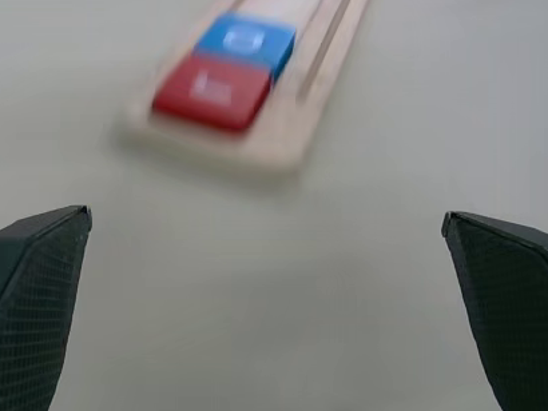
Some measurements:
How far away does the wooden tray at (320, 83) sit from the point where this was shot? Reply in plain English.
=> About 18.0cm.
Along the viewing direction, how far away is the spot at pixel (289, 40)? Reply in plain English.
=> Estimated at 18.2cm.
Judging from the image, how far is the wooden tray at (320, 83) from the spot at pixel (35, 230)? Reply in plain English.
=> Just about 12.3cm.
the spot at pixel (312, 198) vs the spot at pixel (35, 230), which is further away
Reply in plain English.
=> The spot at pixel (312, 198) sits farther back.
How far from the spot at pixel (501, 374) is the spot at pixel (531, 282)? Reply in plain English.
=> Approximately 1.7cm.
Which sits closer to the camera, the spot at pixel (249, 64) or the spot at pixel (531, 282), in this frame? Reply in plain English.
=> It looks like the spot at pixel (531, 282) is nearer.
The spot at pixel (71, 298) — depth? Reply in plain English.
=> 8.9cm, roughly.
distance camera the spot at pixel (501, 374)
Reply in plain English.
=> The camera is 8.5cm from the spot at pixel (501, 374).
